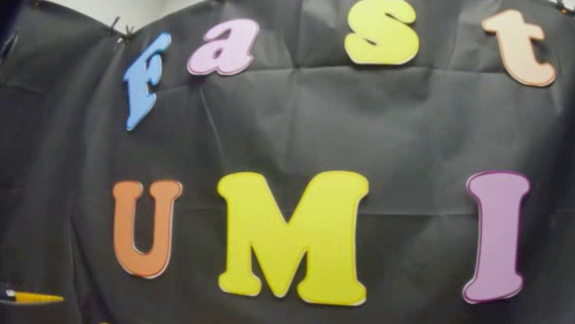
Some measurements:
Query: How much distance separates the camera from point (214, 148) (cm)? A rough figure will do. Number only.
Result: 85
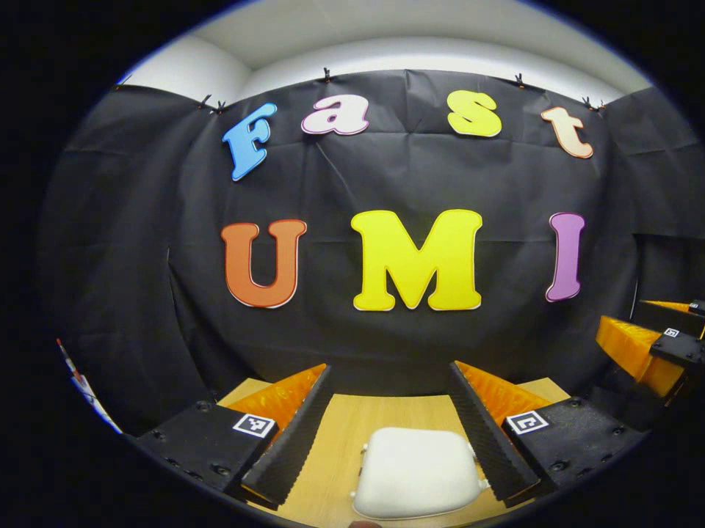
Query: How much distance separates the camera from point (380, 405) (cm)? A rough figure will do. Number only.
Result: 58
